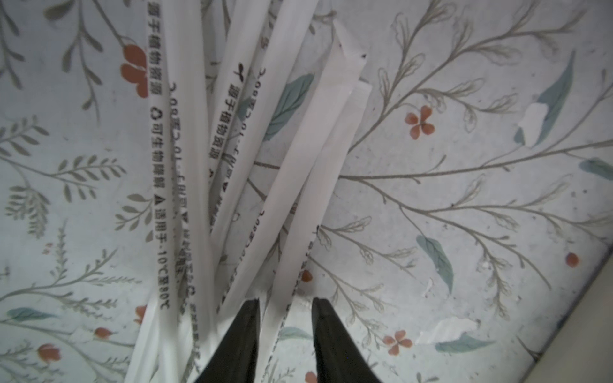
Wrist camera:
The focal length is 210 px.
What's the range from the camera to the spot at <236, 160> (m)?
The depth of the spot at <236, 160> is 0.087 m.
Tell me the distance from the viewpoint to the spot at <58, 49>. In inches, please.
The range from the camera to the spot at <58, 49> is 3.0 in.
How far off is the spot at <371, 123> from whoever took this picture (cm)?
The range from the camera to the spot at <371, 123> is 8.5 cm.
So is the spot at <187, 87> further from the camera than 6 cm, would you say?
yes
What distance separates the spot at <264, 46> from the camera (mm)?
The depth of the spot at <264, 46> is 78 mm.
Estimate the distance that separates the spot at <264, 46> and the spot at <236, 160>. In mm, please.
The estimated distance from the spot at <236, 160> to the spot at <264, 46> is 41 mm.
